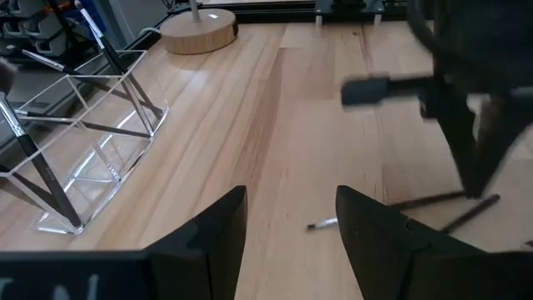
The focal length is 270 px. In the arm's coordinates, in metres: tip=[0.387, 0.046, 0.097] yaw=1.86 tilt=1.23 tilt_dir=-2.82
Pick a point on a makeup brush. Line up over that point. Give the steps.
Makeup brush: pixel (62, 203)
Going straight down, the gripper lands: below the image
Gap right in the image ≈ -0.185 m
Gap up in the image ≈ 0.069 m
Image right, in the arm's axes = (cos(yaw), sin(yaw)) = (cos(1.86), sin(1.86)) = (-0.285, 0.958)
Image up, in the arm's axes = (-sin(yaw), cos(yaw)) = (-0.958, -0.285)
Move = gap right × image right + gap up × image up = -0.185 × (-0.285, 0.958) + 0.069 × (-0.958, -0.285) = (-0.013, -0.197) m
Target = tip + move = (0.387, 0.046) + (-0.013, -0.197) = (0.374, -0.151) m
Length of the move = √((-0.013)² + (-0.197)²) = 0.197 m
Lined up already (within 0.02 m)? 0.197 ≥ 0.02, so no
